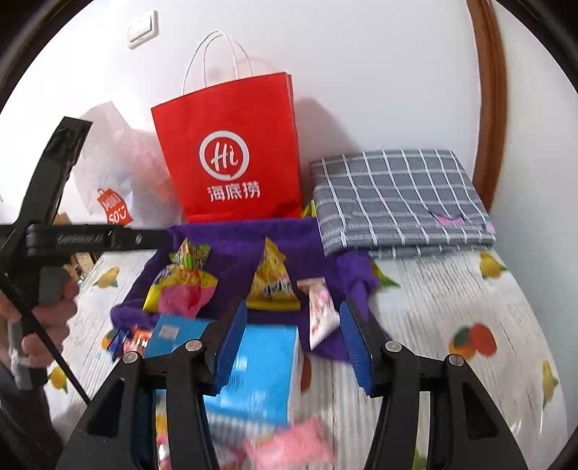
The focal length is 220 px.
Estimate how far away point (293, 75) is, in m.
0.341
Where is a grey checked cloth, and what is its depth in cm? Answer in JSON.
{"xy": [388, 203], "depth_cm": 34.5}
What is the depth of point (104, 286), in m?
0.329
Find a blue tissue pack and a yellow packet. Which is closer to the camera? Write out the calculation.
Blue tissue pack: at (262, 391), depth ~ 14.6 cm
Yellow packet: at (271, 291), depth ~ 26.5 cm
Compare the depths: 14.6 < 26.5
Closer: blue tissue pack
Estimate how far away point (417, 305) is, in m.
0.253
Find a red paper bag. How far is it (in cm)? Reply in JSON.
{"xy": [227, 137], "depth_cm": 30.0}
